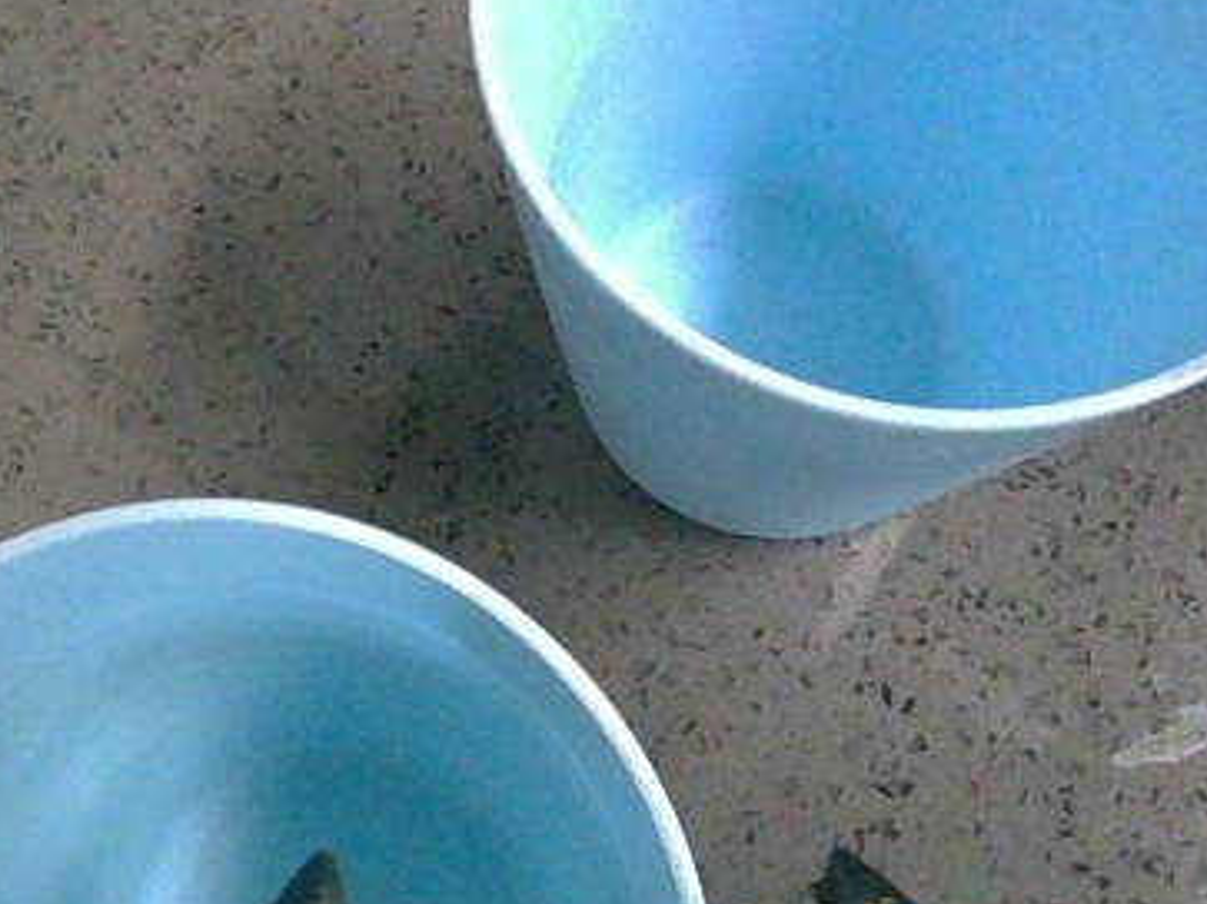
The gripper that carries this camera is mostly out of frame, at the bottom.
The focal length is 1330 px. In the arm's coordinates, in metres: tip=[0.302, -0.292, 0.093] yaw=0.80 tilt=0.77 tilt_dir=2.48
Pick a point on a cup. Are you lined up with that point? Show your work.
Cup: at (945, 114)
Going straight down, the gripper lands at: (554, 887)
Offset right in the picture ≈ 0.049 m
Offset up in the picture ≈ 0.095 m
Picture right, in the arm's axes = (cos(yaw), sin(yaw)) = (cos(0.80), sin(0.80)) = (0.697, 0.717)
Picture up, in the arm's axes = (-sin(yaw), cos(yaw)) = (-0.717, 0.697)
Move = offset right × picture right + offset up × picture up = 0.049 × (0.697, 0.717) + 0.095 × (-0.717, 0.697) = (-0.034, 0.101) m
New position = tip + move = (0.302, -0.292) + (-0.034, 0.101) = (0.268, -0.191) m
Length of the move = √((-0.034)² + 0.101²) = 0.107 m
Lined up (within 0.02 m)? 0.107 ≥ 0.02, so no
